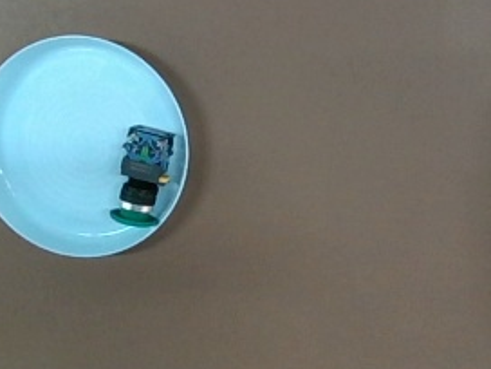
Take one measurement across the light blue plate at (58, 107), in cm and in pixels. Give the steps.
Actual size: about 17.9 cm
Edges: (6, 221), (154, 73)
Size in pixels = sqrt((154 - 6)^2 + (221 - 73)^2) = 209 px
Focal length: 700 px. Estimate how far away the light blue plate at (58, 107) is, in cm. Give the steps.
Depth = focal length * actual size / size in pixels = 700 * 17.9 / 209 = 60.0 cm
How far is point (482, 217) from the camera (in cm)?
57.0
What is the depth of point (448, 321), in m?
0.583
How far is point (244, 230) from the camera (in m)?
0.589
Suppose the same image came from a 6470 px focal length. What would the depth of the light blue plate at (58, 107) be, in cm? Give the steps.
Depth = focal length * actual size / size in pixels = 6470 * 17.9 / 209 = 554.1 cm
